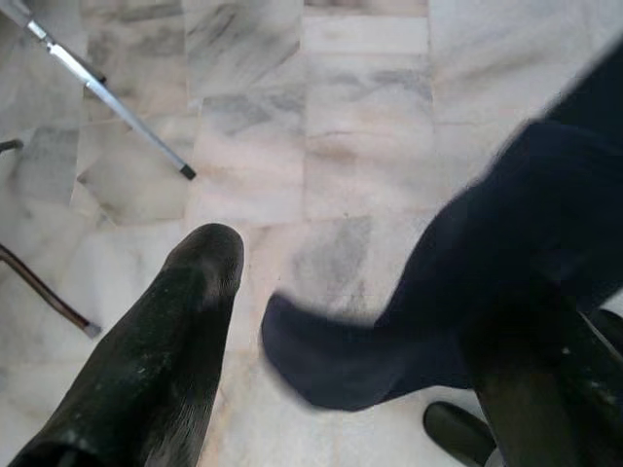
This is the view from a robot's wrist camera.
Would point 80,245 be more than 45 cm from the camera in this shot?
Yes.
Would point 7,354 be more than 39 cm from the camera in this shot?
Yes.
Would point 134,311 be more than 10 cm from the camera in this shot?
No.
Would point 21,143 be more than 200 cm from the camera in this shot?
No.
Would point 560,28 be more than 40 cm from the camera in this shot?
Yes.
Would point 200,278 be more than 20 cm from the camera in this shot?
No.
